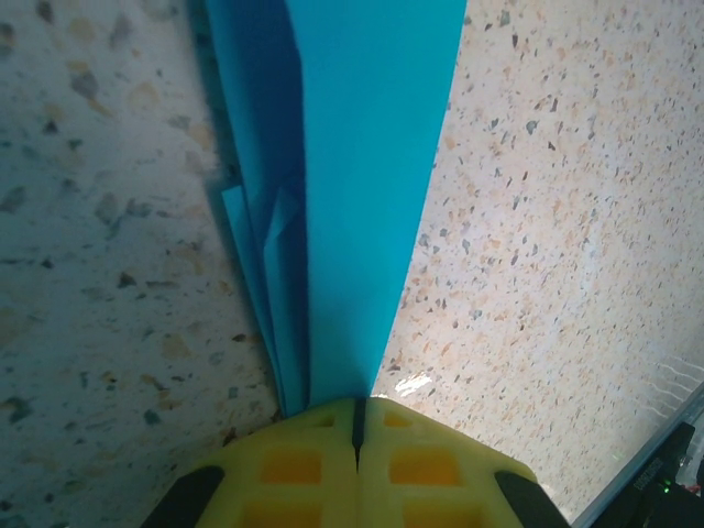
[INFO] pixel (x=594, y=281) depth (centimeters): 16
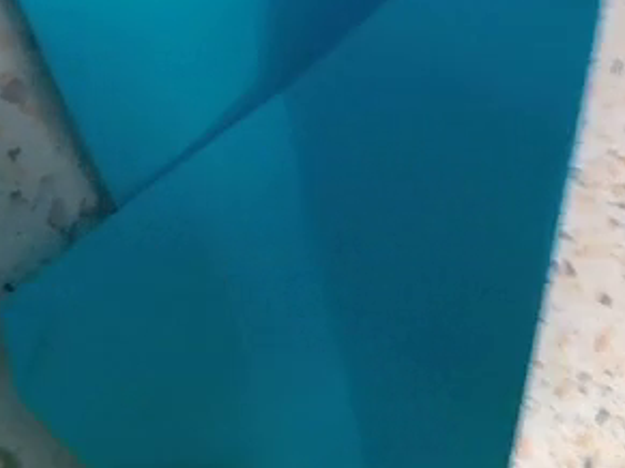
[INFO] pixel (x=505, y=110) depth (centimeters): 10
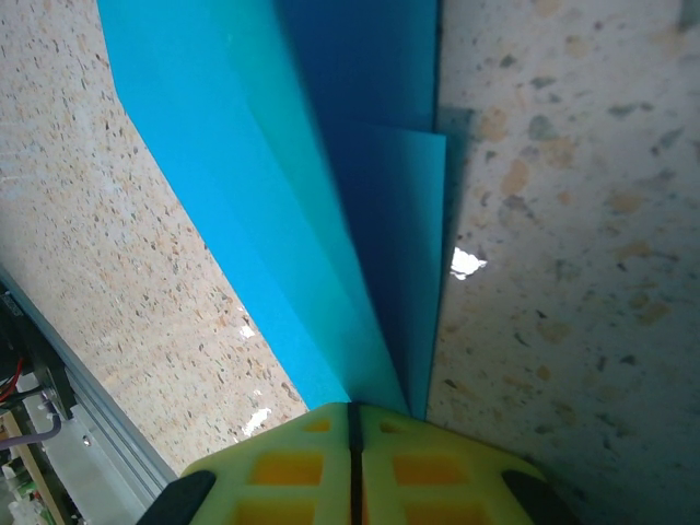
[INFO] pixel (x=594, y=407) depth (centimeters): 6
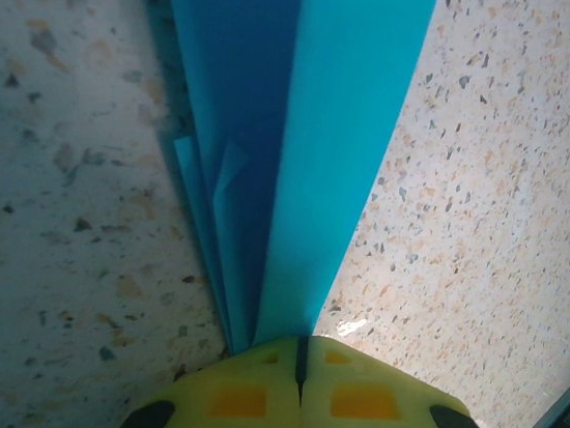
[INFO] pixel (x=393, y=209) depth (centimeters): 10
